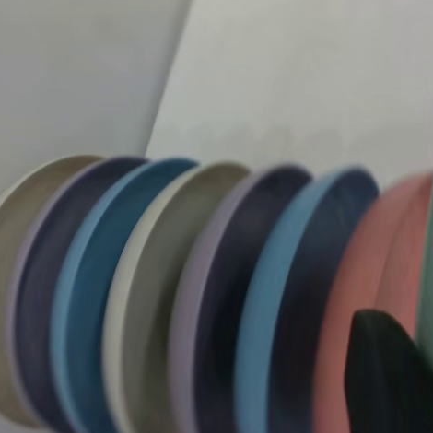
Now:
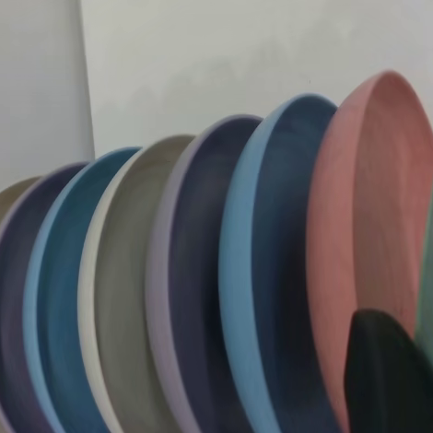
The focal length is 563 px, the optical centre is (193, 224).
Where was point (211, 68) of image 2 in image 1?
[271, 128]
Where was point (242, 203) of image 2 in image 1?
[288, 236]
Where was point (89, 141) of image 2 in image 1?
[139, 151]
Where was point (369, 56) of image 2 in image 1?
[413, 167]
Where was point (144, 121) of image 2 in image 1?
[195, 151]
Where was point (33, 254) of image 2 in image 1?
[86, 218]
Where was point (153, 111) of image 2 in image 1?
[206, 145]
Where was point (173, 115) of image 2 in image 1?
[223, 155]
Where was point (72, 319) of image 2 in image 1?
[98, 285]
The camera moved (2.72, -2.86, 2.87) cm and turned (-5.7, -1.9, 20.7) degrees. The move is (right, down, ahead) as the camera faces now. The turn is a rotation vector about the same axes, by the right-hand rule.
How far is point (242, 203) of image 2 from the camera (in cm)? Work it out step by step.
Same point in image 1: (288, 236)
Lens distortion: small
Without the rotation = (288, 236) rotated by (5.7, 1.9, -20.7) degrees = (296, 143)
Disparity in y = 143 - 203 = -60 px
Pixels from centre = 143 - 224 = -81 px
Depth = (focal length * move down - pixels from centre * move ahead) / disparity = (563 * (-2.86) - (-81) * 2.87) / (-60) = (-1610.18 - (-232.47)) / (-60) = -1377.71 / (-60) = 23.0 cm
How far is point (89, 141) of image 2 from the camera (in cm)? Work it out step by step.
Same point in image 1: (139, 151)
Lens distortion: small
Without the rotation = (139, 151) rotated by (5.7, 1.9, -20.7) degrees = (124, 116)
Disparity in x = 124 - 89 = 35 px
Pixels from centre = 124 - 193 = -69 px
Depth = (focal length * move right - pixels from centre * move ahead) / disparity = (563 * 2.72 - (-69) * 2.87) / 35 = (1531.36 - (-198.03)) / 35 = 1729.39 / 35 = 49.4 cm
